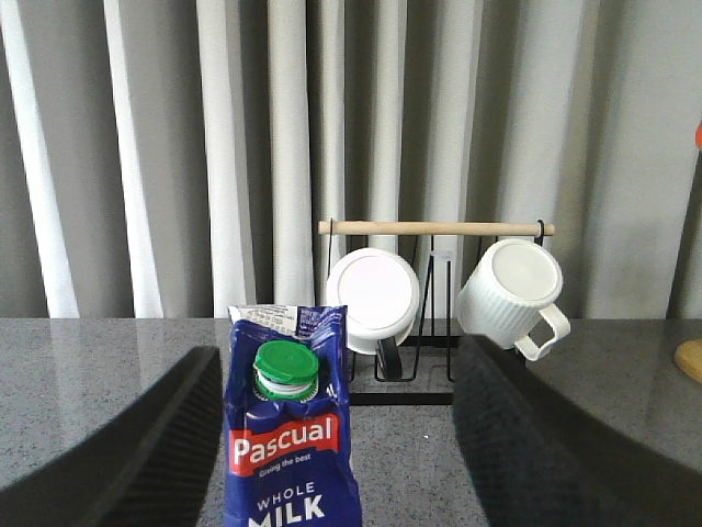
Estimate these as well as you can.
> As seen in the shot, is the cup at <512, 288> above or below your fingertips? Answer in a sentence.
The cup at <512, 288> appears above the fingertips in the shot.
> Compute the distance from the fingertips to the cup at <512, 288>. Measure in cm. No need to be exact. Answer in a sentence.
The distance separating the cup at <512, 288> from the fingertips is 41 cm.
